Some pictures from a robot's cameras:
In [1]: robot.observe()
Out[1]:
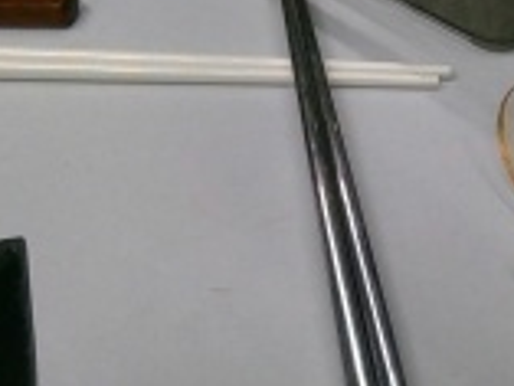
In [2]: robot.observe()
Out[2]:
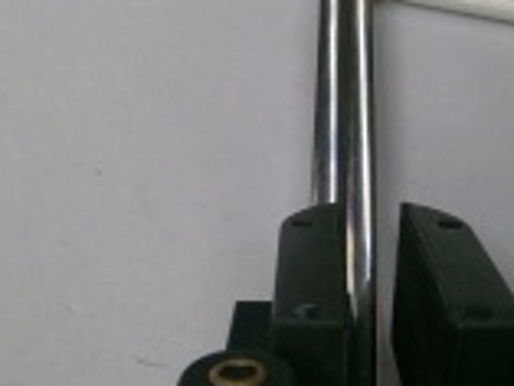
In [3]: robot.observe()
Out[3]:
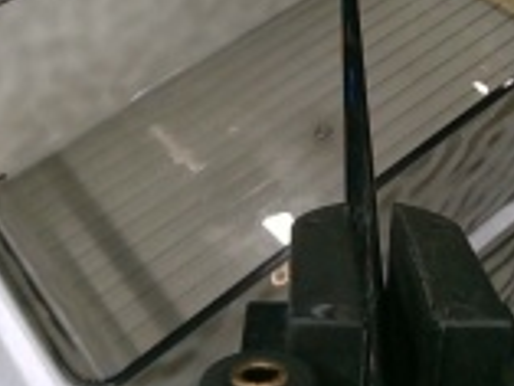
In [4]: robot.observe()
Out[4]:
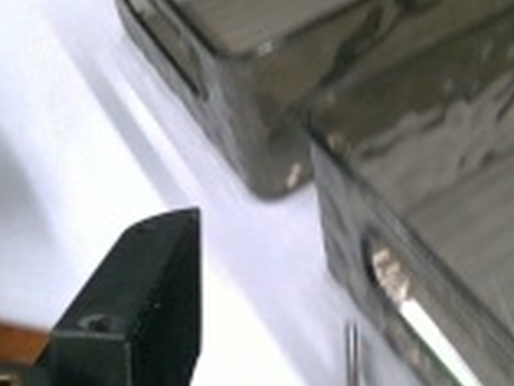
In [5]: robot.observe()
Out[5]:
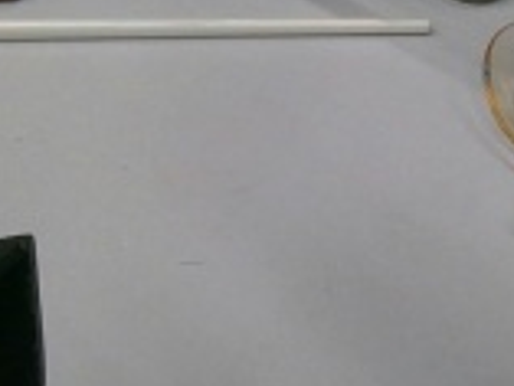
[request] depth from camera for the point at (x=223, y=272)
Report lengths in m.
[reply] 0.162 m
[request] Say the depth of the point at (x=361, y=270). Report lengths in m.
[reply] 0.158 m
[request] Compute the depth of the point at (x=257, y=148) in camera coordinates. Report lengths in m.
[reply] 0.189 m
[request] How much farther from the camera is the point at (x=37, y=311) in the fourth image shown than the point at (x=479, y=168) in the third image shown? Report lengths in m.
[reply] 0.045 m
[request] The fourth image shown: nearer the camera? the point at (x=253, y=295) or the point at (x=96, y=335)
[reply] The point at (x=96, y=335)
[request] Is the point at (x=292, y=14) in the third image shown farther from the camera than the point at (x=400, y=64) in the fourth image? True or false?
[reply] True
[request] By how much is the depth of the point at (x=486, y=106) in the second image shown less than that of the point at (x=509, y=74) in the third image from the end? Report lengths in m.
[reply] 0.171 m
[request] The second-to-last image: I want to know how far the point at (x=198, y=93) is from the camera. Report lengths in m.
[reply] 0.288 m
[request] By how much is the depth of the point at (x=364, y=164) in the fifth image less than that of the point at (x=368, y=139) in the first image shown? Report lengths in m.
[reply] 0.035 m
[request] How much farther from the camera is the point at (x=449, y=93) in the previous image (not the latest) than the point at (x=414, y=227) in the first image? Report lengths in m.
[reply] 0.049 m
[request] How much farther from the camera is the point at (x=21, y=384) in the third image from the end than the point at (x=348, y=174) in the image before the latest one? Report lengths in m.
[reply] 0.064 m
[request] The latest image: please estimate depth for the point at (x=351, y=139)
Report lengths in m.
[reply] 0.187 m
